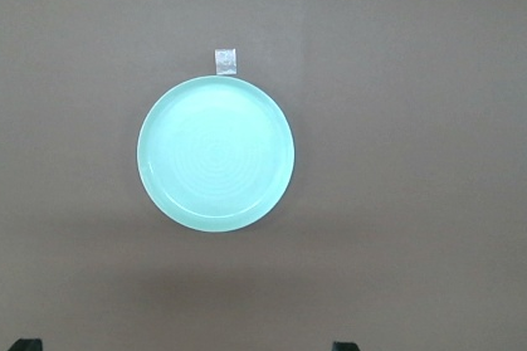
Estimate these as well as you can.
(1) Find the true width of the plate at (216, 140). Measure in inches. Tell me briefly.
Solution: Something like 7.3 inches.
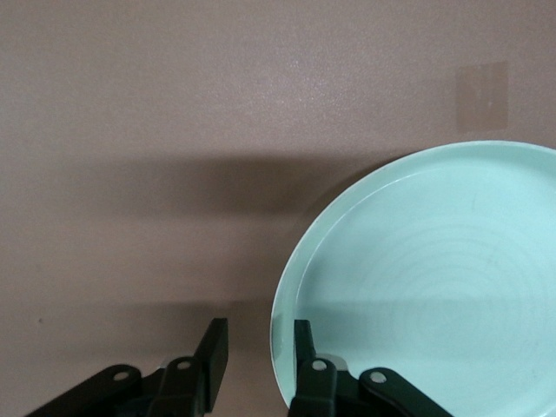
(2) Find the true width of the small square at (481, 84). Measure in inches. Tell me briefly.
Solution: Something like 0.9 inches.
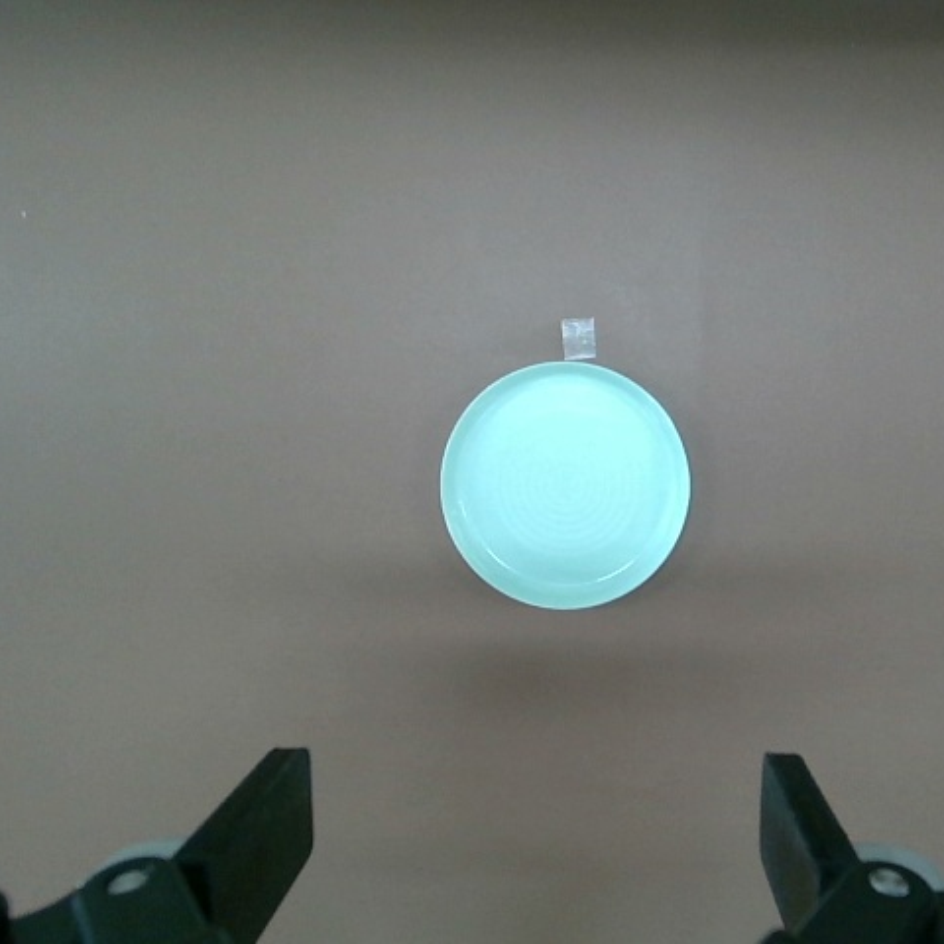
(3) Find the true width of the green plate at (565, 471). Measure in inches. Tell me briefly.
Solution: Something like 7.3 inches.
